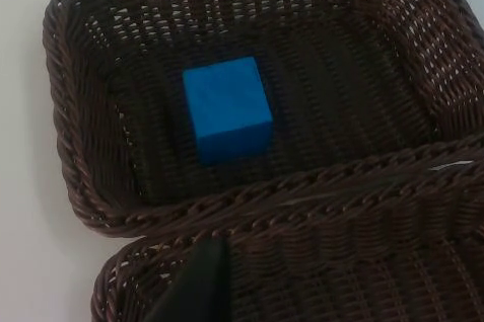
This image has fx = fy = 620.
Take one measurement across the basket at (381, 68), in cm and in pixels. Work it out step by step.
Physical size ≈ 29.4 cm
Edge pixels: (55, 123), (477, 23)
Size in pixels = √((477 - 55)² + (123 - 23)²) = 434 px
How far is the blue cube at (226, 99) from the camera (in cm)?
43.7
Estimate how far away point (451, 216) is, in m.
0.406
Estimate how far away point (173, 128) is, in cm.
44.4
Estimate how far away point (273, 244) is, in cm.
37.5
